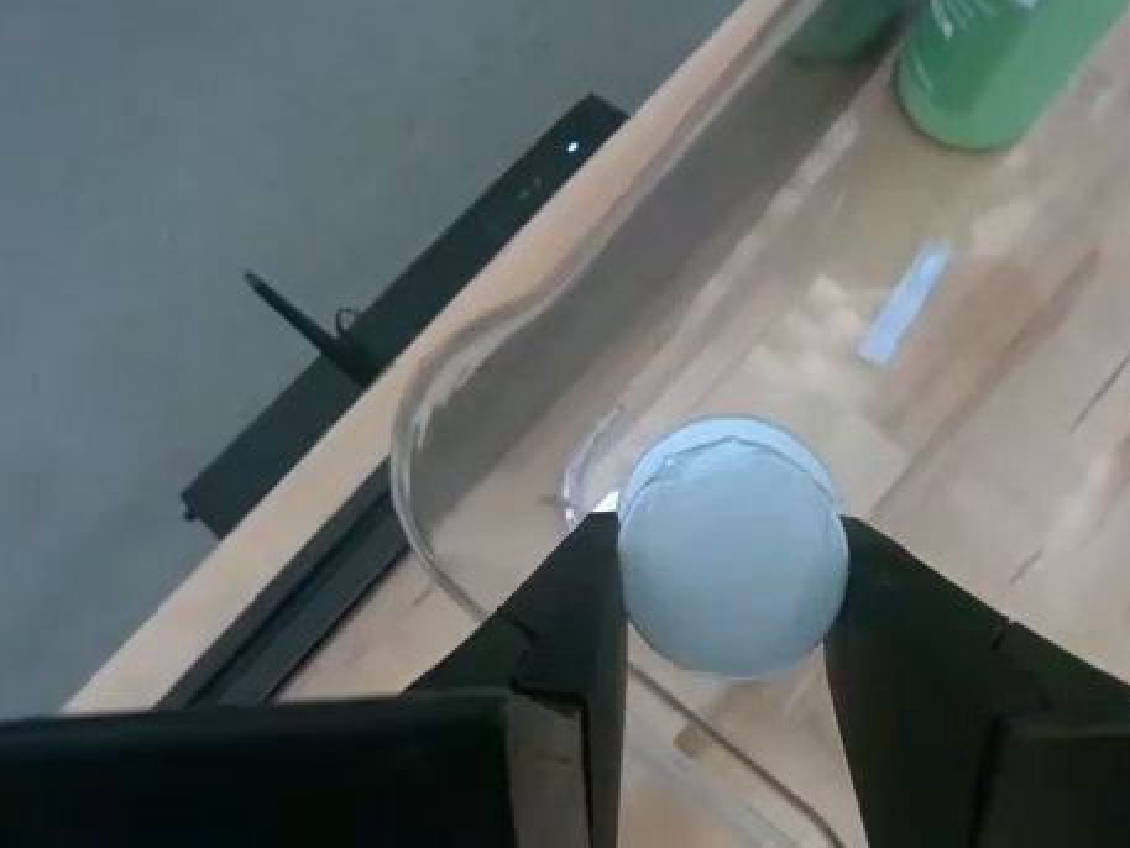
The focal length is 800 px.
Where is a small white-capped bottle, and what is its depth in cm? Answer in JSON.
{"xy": [728, 574], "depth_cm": 9.2}
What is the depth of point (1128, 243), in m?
0.255
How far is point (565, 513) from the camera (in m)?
0.244
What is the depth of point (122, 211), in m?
1.133
